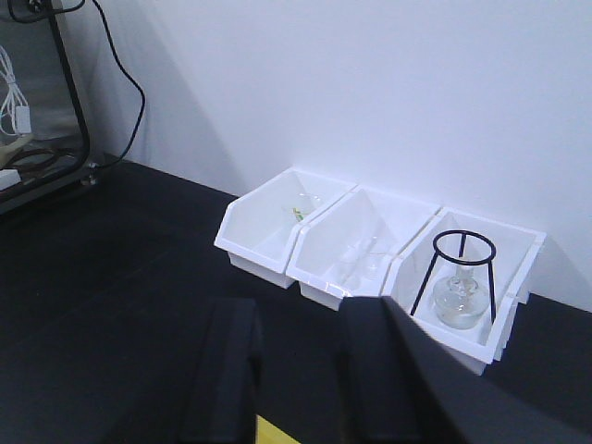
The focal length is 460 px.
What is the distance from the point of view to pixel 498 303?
2.061 feet

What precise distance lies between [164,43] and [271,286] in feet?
1.944

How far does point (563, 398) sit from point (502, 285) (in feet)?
0.496

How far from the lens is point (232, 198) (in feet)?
3.510

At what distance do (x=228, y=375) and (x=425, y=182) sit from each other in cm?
72.4

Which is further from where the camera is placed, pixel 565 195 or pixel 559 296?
pixel 559 296

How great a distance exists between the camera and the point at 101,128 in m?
1.302

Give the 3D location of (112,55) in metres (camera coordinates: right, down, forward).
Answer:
(-0.448, -0.372, 1.125)

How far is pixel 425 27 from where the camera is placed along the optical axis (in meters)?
0.660

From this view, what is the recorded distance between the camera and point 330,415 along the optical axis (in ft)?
1.823

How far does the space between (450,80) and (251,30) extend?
38.3 cm

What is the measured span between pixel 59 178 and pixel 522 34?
0.988 m

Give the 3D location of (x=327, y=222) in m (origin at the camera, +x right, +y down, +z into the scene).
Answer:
(0.053, 0.026, 0.761)

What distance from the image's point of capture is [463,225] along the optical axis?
0.740 metres

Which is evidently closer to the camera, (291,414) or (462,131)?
(291,414)

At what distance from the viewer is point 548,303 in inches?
28.05

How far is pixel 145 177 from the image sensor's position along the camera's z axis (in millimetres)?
1196

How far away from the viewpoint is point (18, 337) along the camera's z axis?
0.704 meters

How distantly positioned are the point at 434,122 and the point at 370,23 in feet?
0.595

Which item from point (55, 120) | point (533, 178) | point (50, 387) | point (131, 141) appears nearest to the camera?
point (50, 387)

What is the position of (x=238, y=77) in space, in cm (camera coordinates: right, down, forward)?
(-11.6, -26.0, 91.8)

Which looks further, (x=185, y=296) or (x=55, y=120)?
(x=55, y=120)

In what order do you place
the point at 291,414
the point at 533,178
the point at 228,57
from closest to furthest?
the point at 291,414, the point at 533,178, the point at 228,57
